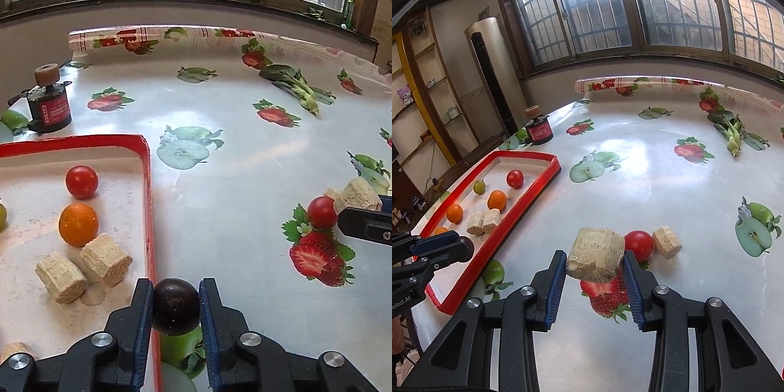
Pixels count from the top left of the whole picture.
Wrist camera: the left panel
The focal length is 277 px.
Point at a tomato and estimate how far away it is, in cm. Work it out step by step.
Position in the image: (82, 180)
Edge pixels: (73, 197), (89, 166)
Size in the image = sqrt((89 - 73)^2 + (197 - 166)^2) = 35 px
Real size: about 3.2 cm
Distance = focal length * real size / size in the image = 277 * 3.2 / 35 = 25.3 cm
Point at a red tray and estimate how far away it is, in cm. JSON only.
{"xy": [149, 209], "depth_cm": 22.8}
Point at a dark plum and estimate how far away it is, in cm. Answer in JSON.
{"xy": [176, 310], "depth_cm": 10.7}
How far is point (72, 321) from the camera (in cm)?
18.1
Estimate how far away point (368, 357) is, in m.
0.162
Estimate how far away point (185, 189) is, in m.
0.278
